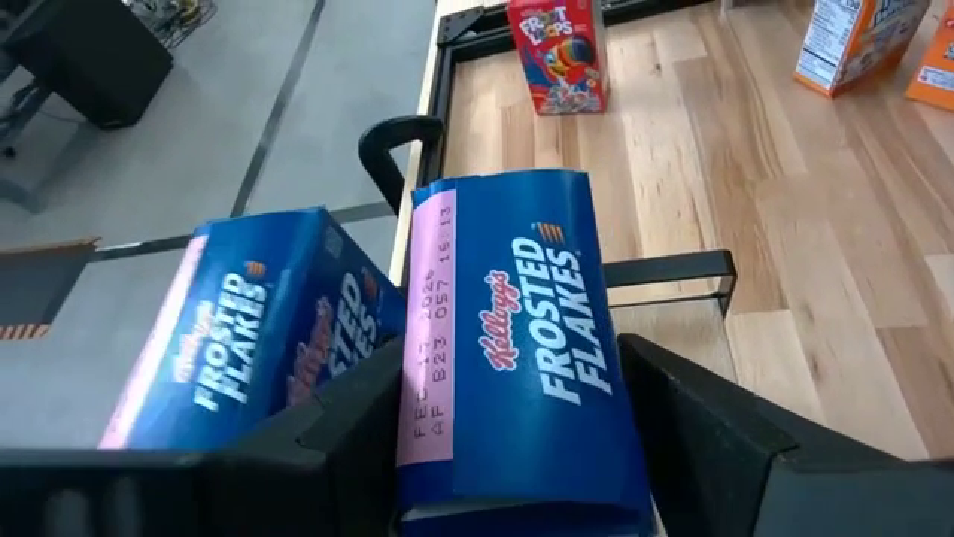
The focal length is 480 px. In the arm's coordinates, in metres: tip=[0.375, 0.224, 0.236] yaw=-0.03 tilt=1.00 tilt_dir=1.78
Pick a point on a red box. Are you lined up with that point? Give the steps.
Red box: at (555, 24)
Where the gripper would land if it went straight down: (524, 356)
Gap right in the image ≈ 0.011 m
Gap up in the image ≈ 0.374 m
Image right, in the arm's axes = (cos(yaw), sin(yaw)) = (cos(-0.03), sin(-0.03)) = (1.000, -0.030)
Image up, in the arm's axes = (-sin(yaw), cos(yaw)) = (0.030, 1.000)
Move = gap right × image right + gap up × image up = 0.011 × (1.000, -0.030) + 0.374 × (0.030, 1.000) = (0.022, 0.374) m
Goal = tip + move = (0.375, 0.224) + (0.022, 0.374) = (0.397, 0.598) m
Distance to move = √(0.022² + 0.374²) = 0.375 m
Lined up (within 0.02 m)? 0.375 ≥ 0.02, so no
